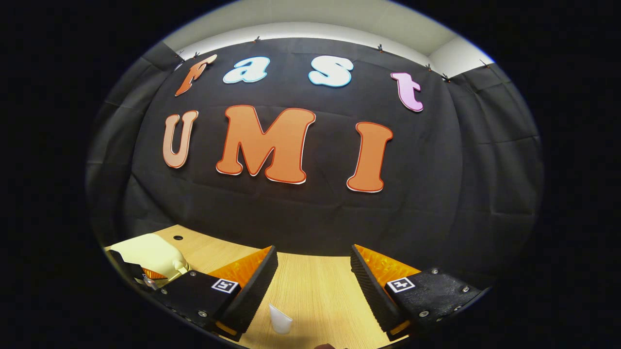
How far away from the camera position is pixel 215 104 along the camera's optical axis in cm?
47.8

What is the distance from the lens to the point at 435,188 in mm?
550

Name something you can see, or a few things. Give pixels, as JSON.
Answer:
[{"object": "suitcase", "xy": [146, 252]}]

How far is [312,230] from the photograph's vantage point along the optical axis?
56.0 centimetres

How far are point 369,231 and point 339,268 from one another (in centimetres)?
21.4

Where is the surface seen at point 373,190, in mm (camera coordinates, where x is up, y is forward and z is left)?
(-51, 543, -230)

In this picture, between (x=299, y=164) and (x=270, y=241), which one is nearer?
(x=299, y=164)

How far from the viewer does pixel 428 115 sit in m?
0.505

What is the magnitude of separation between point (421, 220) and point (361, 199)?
36.5 cm

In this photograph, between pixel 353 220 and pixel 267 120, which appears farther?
pixel 353 220

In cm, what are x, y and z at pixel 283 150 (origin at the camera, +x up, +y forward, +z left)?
(10.3, 49.4, 9.1)

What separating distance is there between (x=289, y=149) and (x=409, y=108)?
1.774 feet

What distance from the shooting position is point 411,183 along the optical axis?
0.551 metres

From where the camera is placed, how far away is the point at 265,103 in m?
0.488

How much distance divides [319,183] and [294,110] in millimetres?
303

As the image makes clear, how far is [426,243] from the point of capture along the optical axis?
23.42 inches

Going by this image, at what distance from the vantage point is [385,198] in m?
0.553
